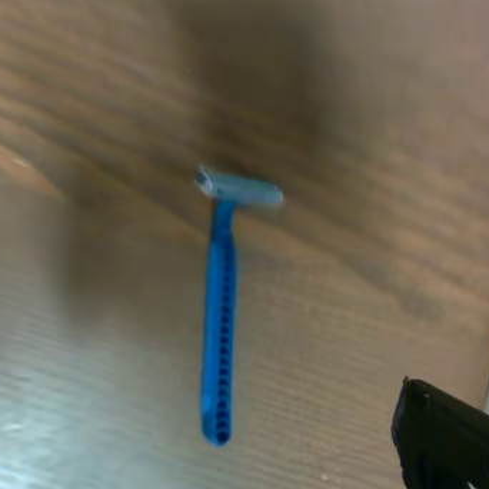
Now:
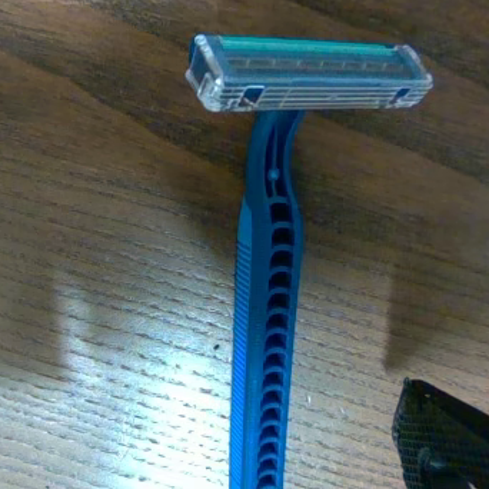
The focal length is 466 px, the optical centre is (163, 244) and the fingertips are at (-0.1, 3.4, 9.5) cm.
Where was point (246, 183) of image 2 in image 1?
[214, 234]
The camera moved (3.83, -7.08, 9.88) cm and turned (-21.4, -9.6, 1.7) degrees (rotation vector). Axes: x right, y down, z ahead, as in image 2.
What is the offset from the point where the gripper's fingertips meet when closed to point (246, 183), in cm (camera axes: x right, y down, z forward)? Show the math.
Same point in image 1: (214, 234)
Lens distortion: small
With the camera's turn undone = (214, 234) rotated by (21.4, 9.6, -1.7) degrees = (301, 43)
Parallax in y = 43 - 183 = -140 px
Pixels from centre = 43 - 244 = -201 px
Depth = (focal length · move down - pixels from centre · move ahead) / parallax = (466 · (-7.08) - (-201) · 9.88) / (-140) = (-3299.28 - (-1985.88)) / (-140) = -1313.4 / (-140) = 9.4 cm
Right of the camera = (x - centre x) · depth / focal length = (246 - 163) · 9.4 / 466 = 1.7 cm
Down from the camera = (y - centre y) · depth / focal length = (183 - 244) · 9.4 / 466 = -1.2 cm
Offset = (right, down, depth) - fingertips = (1.7, -1.2, 9.4) - (-0.1, 3.4, 9.5) = (1.8, -4.6, -0.1) cm
Would closing now pinch that exact spot? no
